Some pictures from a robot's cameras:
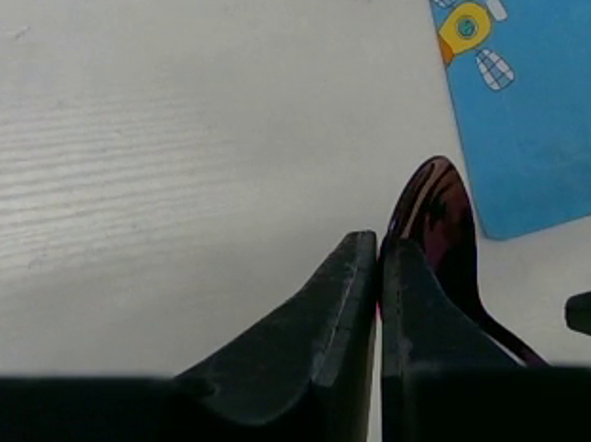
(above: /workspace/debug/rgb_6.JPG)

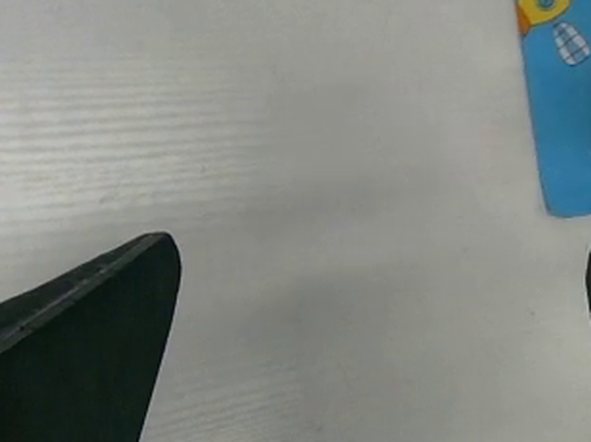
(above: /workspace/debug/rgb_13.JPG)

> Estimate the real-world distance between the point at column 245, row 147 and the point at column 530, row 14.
~14.3 centimetres
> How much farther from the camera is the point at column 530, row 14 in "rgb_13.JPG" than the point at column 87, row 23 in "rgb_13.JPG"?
Roughly 4.2 centimetres farther from the camera.
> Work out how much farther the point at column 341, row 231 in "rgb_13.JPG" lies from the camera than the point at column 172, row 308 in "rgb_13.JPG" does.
Around 14.4 centimetres, I think.
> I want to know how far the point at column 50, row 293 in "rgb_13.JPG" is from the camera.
The camera is 11.6 centimetres from the point at column 50, row 293 in "rgb_13.JPG".
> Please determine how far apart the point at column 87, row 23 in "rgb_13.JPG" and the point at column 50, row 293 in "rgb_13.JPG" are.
Close to 18.5 centimetres.
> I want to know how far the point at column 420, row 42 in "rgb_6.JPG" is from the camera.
Its depth is about 32.8 centimetres.
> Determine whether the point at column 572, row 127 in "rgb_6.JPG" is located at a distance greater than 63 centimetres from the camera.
No
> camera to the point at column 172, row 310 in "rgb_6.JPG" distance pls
29.2 centimetres from the camera.
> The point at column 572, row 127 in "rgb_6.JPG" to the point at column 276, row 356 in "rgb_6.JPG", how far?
Approximately 30.3 centimetres.
